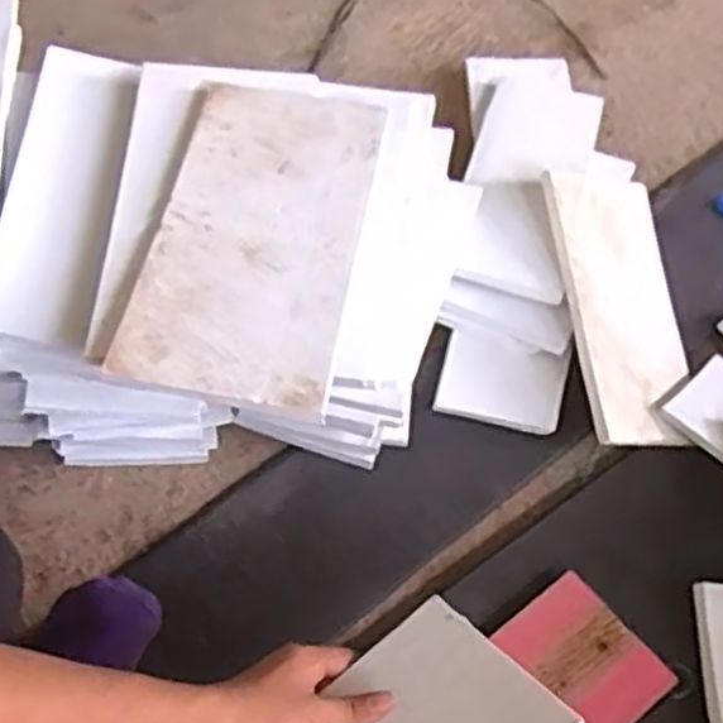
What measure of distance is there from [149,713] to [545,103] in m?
0.785

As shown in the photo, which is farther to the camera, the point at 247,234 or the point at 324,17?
the point at 324,17

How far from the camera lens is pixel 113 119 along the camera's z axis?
684 millimetres

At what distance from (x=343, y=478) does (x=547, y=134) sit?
45.6 cm

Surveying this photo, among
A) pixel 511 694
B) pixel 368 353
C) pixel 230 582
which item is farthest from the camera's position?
pixel 230 582

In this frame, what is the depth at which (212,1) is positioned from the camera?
3.660 feet

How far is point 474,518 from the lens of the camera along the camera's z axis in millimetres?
802

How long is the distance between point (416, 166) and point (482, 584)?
370mm

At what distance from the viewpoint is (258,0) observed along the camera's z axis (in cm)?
111.8

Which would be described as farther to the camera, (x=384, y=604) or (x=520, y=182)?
(x=520, y=182)

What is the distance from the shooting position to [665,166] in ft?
3.440

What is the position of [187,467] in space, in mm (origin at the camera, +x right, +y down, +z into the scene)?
(-166, 101, 805)

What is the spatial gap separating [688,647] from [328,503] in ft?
1.076

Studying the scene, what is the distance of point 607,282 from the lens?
0.883m

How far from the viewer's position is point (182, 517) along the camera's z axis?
0.786 meters

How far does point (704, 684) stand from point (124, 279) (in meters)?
0.566

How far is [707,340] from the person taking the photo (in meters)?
0.941

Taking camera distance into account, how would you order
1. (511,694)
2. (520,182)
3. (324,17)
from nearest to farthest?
(511,694) < (520,182) < (324,17)

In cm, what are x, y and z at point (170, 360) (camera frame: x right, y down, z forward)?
(-12.3, 0.0, 54.5)

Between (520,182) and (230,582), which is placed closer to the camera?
(230,582)

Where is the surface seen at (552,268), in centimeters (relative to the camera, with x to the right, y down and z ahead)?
(18.3, -8.7, 88.6)

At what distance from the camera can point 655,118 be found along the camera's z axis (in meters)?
1.086

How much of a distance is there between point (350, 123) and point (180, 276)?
0.185 metres
